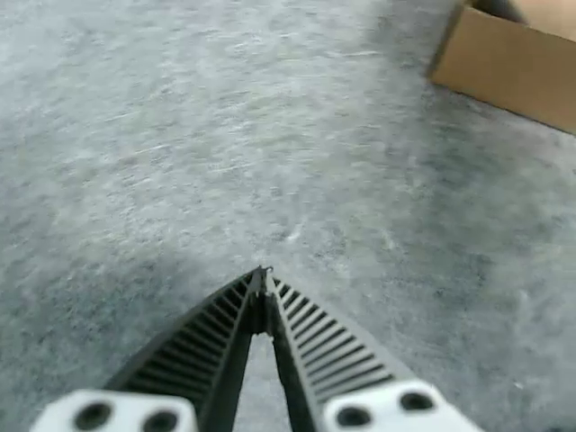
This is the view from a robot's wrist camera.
(1) Which is closer to where the photo was taken from, the spot at pixel (457, 94) or the spot at pixel (147, 326)?
Solution: the spot at pixel (147, 326)
(2) how far is it the spot at pixel (143, 219) to the spot at pixel (457, 94)
Solution: 17.3 cm
(3) The spot at pixel (65, 352) or the spot at pixel (401, 187): which one is farther away from the camera?
Solution: the spot at pixel (401, 187)
(4) How far from the camera would you say the spot at pixel (329, 327) is?
Solution: 10.0 cm
(5) Depth reading at the spot at pixel (143, 219)?
Solution: 19.0 cm
(6) How far away does the spot at pixel (301, 182) sit from the point where this was shot?
Solution: 19.7 cm
(7) What is the Euclidean distance between the spot at pixel (329, 327) and the spot at pixel (301, 182)?
Solution: 10.6 cm
(8) How far apart, point to point, are the spot at pixel (401, 187) and the spot at pixel (65, 352)?
Solution: 16.4 cm
